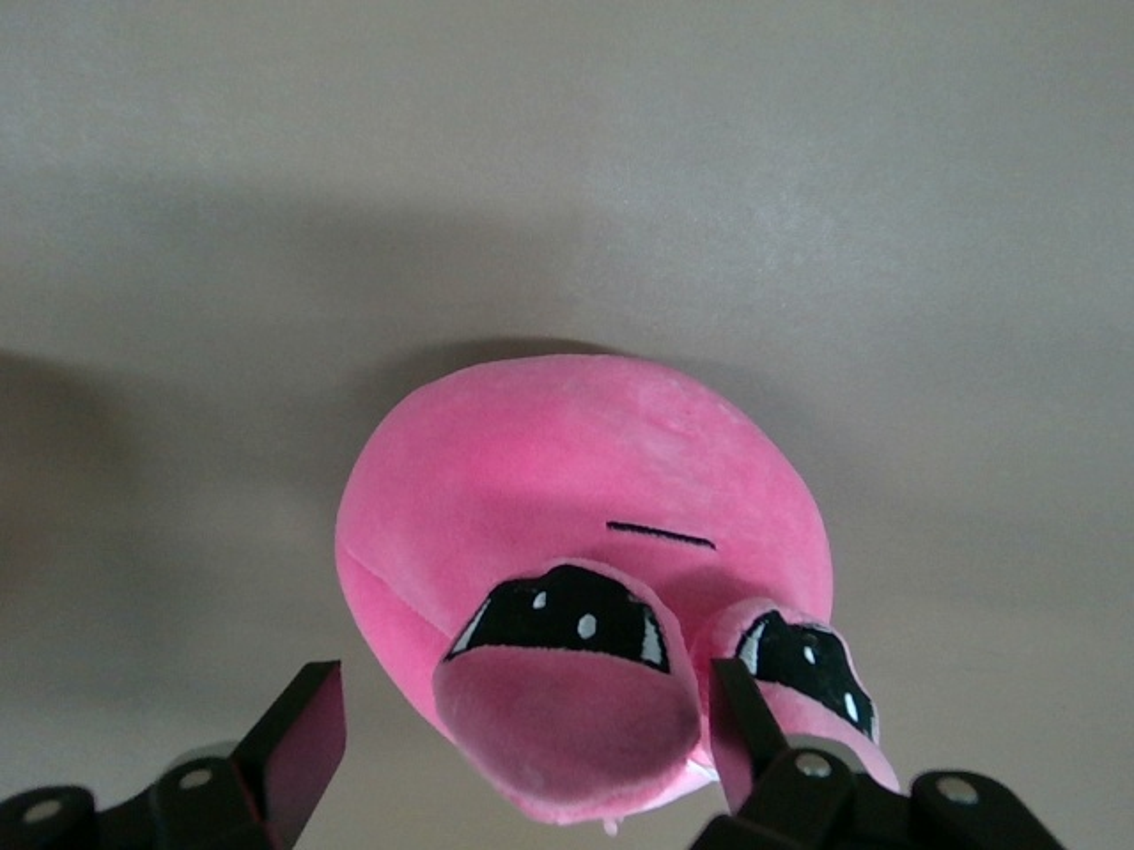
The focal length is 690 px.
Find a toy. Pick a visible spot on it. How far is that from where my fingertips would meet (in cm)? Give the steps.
Where the fingertips would meet: pixel (526, 677), depth ≈ 16.4 cm
Toy: pixel (573, 530), depth ≈ 19.2 cm
Forward = object depth - fingertip depth = 19.2 - 16.4 = 2.8 cm
Right of the fingertips ≈ 1.1 cm
Down from the fingertips ≈ -3.1 cm
Total distance = √(forward² + right² + down²) = √(2.8² + 1.1² + (-3.1)²) = 4.3 cm
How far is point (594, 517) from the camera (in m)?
0.194
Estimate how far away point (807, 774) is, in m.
0.103
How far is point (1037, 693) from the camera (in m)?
0.357
